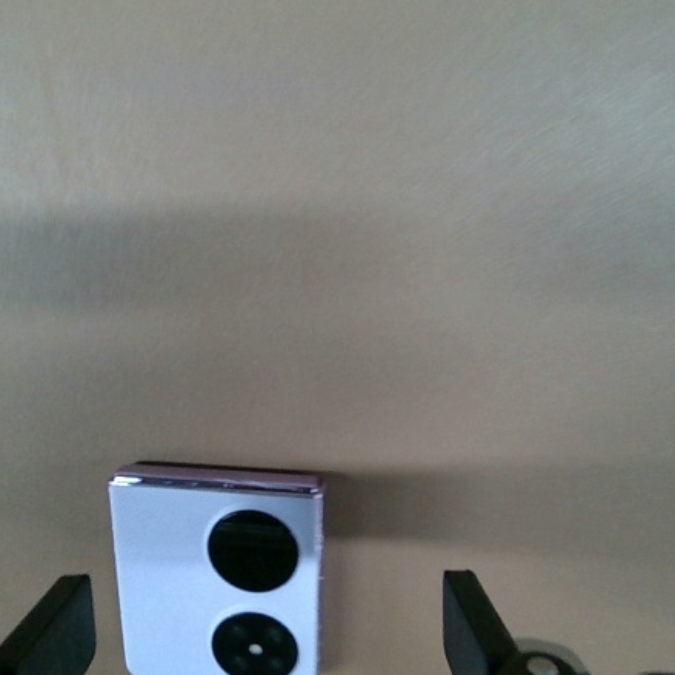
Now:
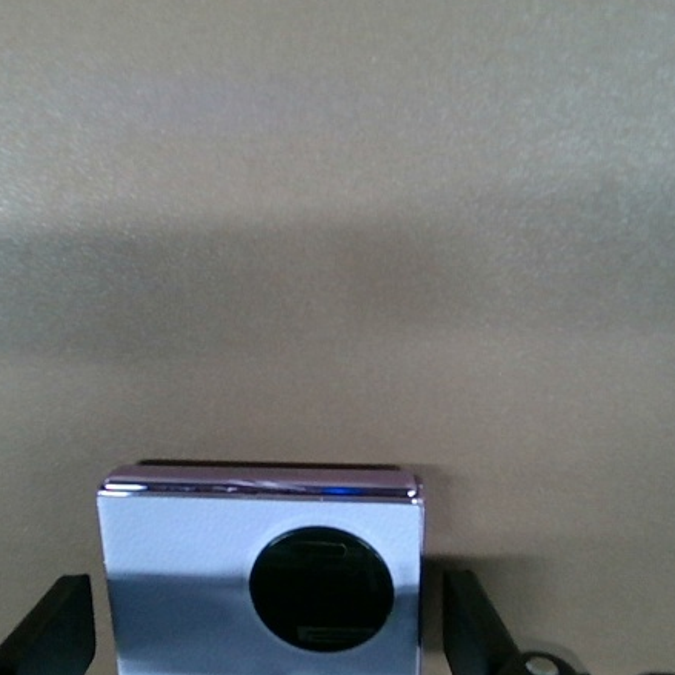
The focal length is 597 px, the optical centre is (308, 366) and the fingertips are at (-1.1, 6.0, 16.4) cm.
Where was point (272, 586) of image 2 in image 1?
[221, 547]
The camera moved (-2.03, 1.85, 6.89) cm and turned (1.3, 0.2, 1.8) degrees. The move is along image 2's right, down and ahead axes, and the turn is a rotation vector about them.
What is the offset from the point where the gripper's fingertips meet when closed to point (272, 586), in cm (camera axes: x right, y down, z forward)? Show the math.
In image 1: (221, 547)
Lens distortion: small
With the camera's turn undone = (221, 547) rotated by (-1.3, -0.2, -1.8) degrees = (224, 565)
Disparity in x = 224 - 272 = -48 px
Pixels from centre = 224 - 308 = -84 px
Depth = (focal length * move right - pixels from centre * move ahead) / disparity = (597 * (-2.03) - (-84) * 6.89) / (-48) = (-1211.91 - (-578.76)) / (-48) = -633.15 / (-48) = 13.2 cm
Right of the camera = (x - centre x) * depth / focal length = (272 - 308) * 13.2 / 597 = -0.8 cm
Down from the camera = (y - centre y) * depth / focal length = (586 - 366) * 13.2 / 597 = 4.9 cm
Offset = (right, down, depth) - fingertips = (-0.8, 4.9, 13.2) - (-1.1, 6.0, 16.4) = (0.3, -1.1, -3.2) cm
Between the fingers? maybe
